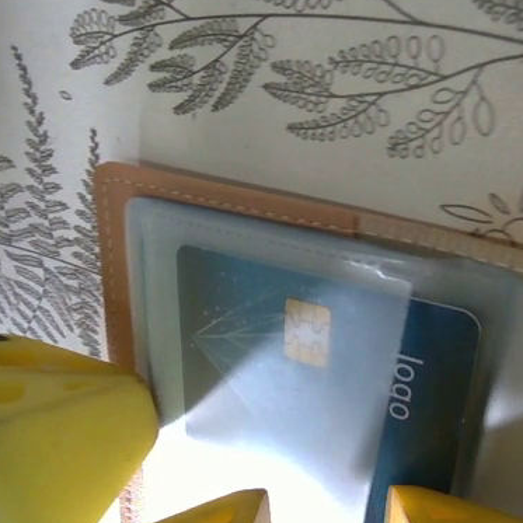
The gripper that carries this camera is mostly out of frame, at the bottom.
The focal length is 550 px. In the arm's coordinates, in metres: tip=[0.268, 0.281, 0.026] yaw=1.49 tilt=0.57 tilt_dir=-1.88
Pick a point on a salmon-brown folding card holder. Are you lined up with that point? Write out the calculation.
Salmon-brown folding card holder: pixel (331, 351)
Going straight down, the gripper lands at: (357, 485)
Offset right in the image: about -0.004 m
Offset up in the image: about 0.026 m
Image right, in the arm's axes = (cos(yaw), sin(yaw)) = (cos(1.49), sin(1.49)) = (0.081, 0.997)
Image up, in the arm's axes = (-sin(yaw), cos(yaw)) = (-0.997, 0.081)
Move = offset right * image right + offset up * image up = -0.004 * (0.081, 0.997) + 0.026 * (-0.997, 0.081) = (-0.026, -0.002) m
Target = tip + move = (0.268, 0.281) + (-0.026, -0.002) = (0.242, 0.279) m
Length of the move = sqrt((-0.026)^2 + (-0.002)^2) = 0.026 m
Lined up (within 0.02 m)? 0.026 >= 0.02, so no
